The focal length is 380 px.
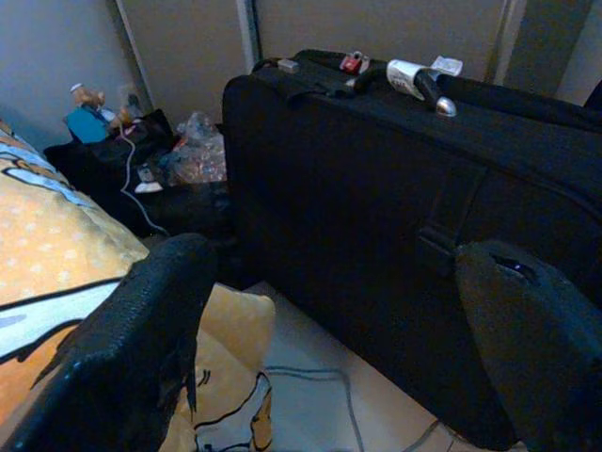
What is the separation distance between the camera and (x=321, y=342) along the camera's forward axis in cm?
91.6

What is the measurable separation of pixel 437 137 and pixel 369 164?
0.110 m

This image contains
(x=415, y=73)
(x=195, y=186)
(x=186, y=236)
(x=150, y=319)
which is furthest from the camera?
(x=195, y=186)

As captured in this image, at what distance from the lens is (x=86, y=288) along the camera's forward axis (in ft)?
1.016

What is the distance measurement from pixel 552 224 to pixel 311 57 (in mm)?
525

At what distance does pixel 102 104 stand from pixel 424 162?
1151 millimetres

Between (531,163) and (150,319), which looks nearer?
(150,319)

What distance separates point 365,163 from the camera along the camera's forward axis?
1.828ft

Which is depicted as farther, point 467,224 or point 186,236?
point 467,224

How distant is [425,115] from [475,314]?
485 millimetres

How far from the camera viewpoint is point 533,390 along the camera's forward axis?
7.1 centimetres

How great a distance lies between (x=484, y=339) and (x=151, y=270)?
73 millimetres

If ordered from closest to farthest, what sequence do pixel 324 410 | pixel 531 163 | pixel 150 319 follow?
pixel 150 319, pixel 531 163, pixel 324 410

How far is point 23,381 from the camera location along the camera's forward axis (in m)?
0.260

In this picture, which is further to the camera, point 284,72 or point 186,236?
point 284,72

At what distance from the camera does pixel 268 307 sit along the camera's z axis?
576mm

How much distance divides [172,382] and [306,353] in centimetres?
86.6

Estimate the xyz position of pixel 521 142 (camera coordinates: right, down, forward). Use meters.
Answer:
(0.260, -0.101, 0.461)

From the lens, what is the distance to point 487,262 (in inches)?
3.34

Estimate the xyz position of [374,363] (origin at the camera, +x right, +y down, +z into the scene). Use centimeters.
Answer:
(15.0, 29.1, 82.7)

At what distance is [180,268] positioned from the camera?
0.252 feet

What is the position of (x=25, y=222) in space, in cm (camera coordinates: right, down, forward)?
(-25.6, -0.4, 35.3)

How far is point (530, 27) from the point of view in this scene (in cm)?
60.6
